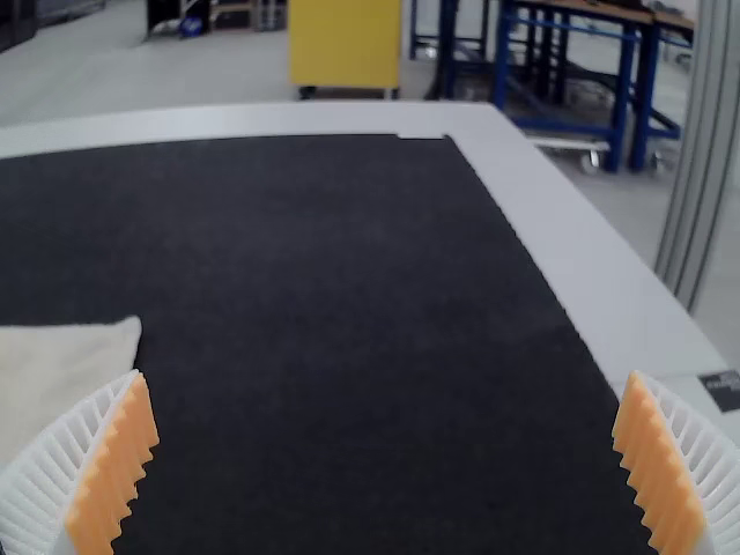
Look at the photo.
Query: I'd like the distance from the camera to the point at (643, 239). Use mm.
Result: Roughly 2689 mm.
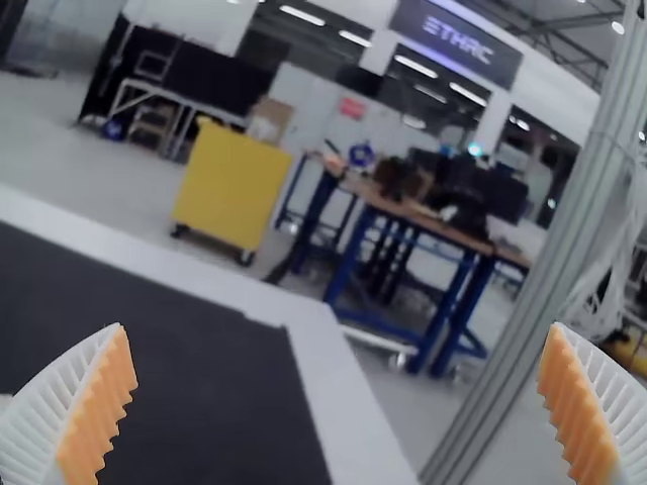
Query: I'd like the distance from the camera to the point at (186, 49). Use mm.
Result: Roughly 6742 mm.
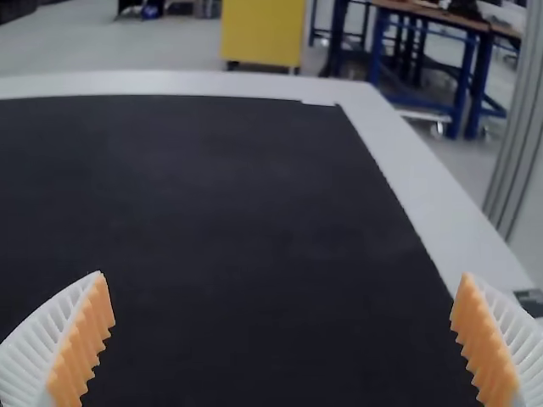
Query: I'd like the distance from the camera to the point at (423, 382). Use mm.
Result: Roughly 324 mm.
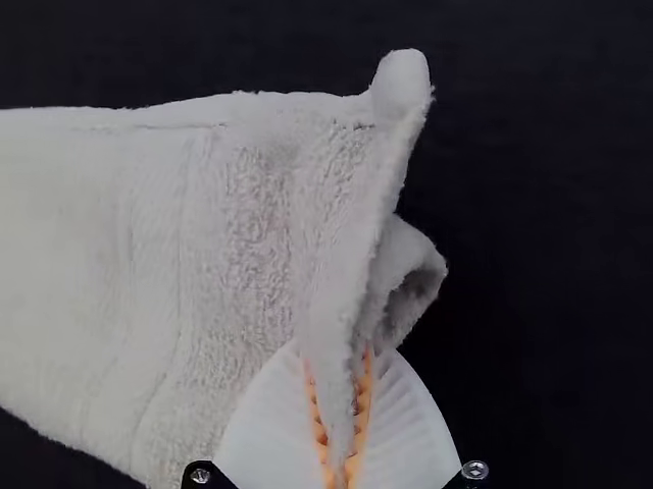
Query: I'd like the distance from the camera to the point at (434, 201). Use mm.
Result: Roughly 157 mm.
